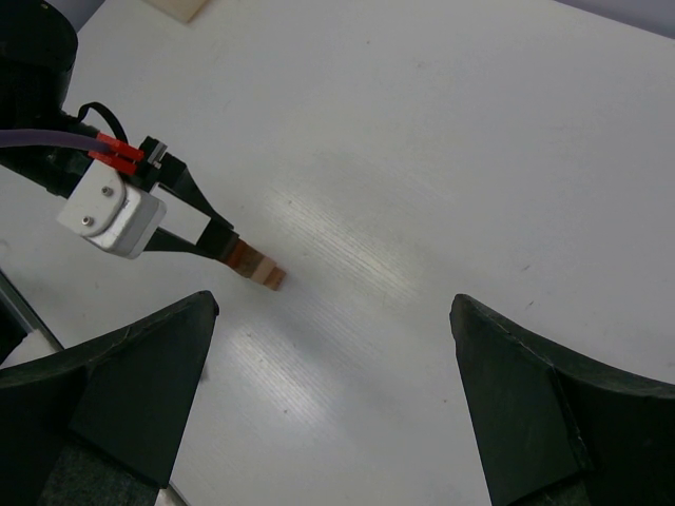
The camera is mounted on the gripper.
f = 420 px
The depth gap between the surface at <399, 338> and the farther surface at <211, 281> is 0.08 m.
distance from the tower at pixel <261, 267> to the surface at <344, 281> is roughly 0.09 m
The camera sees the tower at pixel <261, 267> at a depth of 0.44 m.
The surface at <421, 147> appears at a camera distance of 0.47 m.
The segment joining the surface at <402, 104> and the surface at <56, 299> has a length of 0.52 m.
